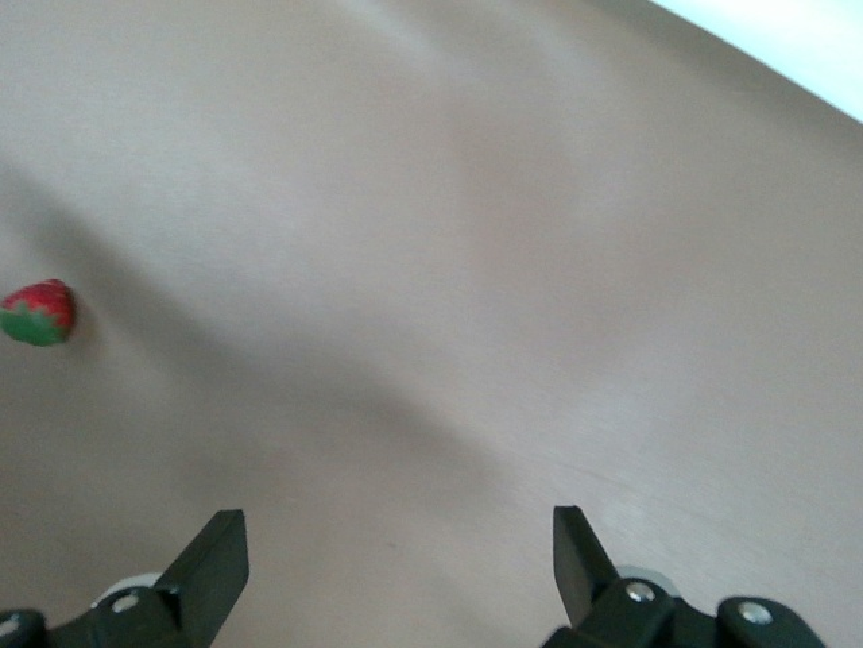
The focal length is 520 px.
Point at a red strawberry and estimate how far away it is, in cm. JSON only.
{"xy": [37, 316], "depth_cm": 26.8}
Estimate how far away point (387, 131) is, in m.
0.29
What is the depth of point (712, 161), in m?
0.29
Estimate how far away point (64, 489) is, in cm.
27.1
